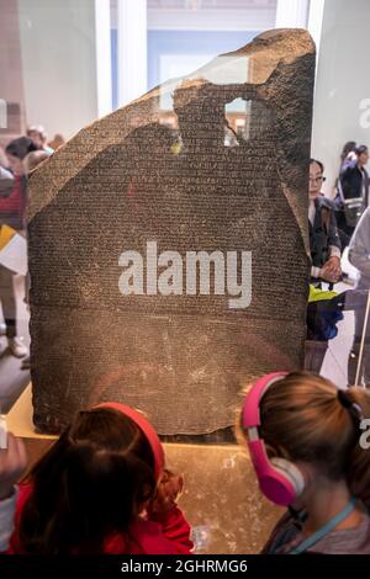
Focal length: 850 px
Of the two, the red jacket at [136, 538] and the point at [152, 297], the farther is the point at [152, 297].
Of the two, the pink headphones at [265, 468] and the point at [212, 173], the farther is the point at [212, 173].
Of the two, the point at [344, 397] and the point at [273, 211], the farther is the point at [273, 211].
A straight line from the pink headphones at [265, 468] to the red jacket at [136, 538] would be 0.25 metres long.
